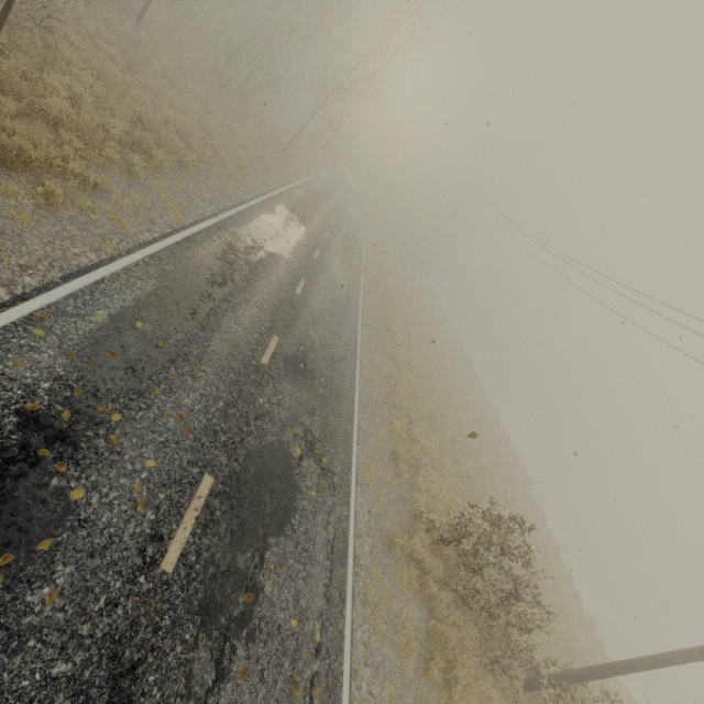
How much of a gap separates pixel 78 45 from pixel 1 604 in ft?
52.1

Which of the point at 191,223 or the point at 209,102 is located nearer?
the point at 191,223

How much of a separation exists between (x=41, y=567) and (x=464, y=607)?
32.6 feet

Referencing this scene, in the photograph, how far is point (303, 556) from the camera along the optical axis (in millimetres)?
6406

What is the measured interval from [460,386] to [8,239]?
25588 mm

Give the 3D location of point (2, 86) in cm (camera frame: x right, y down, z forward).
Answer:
(-762, -579, 768)

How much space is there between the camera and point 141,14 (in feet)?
56.3

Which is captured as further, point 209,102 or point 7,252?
point 209,102

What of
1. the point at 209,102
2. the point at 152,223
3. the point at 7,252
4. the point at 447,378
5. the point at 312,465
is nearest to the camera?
the point at 7,252

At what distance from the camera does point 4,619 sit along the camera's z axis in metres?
3.27

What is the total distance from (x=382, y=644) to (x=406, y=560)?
95.5 inches

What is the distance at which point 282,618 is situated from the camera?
5.40 meters

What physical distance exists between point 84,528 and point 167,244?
6861mm

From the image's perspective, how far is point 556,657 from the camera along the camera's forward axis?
12094 millimetres

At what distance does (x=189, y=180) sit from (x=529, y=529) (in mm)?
15433

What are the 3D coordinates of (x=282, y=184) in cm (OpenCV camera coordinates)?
(-439, -1054, 2211)

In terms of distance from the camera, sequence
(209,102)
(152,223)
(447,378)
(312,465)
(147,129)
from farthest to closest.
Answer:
(447,378), (209,102), (147,129), (152,223), (312,465)

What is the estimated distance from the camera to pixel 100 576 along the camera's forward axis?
157 inches

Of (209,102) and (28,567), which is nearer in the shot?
(28,567)

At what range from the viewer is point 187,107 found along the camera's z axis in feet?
51.7

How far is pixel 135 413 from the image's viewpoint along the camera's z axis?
5.46 meters
